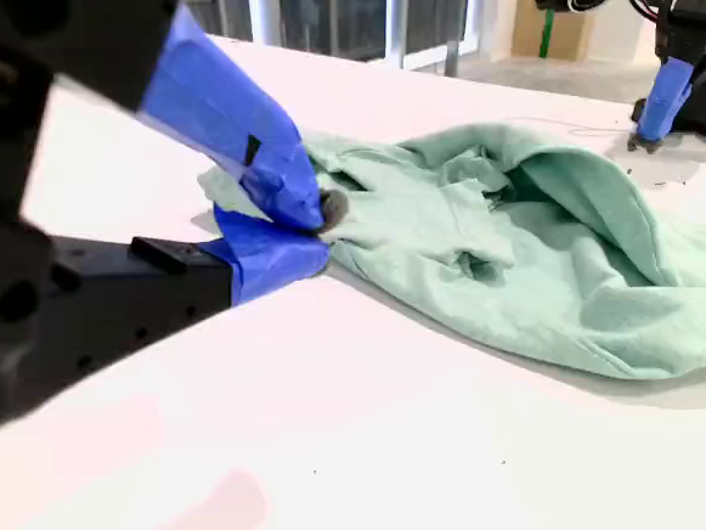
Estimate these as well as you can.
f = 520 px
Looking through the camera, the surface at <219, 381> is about 15.2 cm away.
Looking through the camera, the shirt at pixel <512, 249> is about 19.9 cm away.
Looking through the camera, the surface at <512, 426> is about 13.7 cm away.
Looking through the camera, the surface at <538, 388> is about 14.8 cm away.
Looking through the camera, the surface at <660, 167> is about 29.3 cm away.
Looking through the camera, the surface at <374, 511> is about 11.8 cm away.
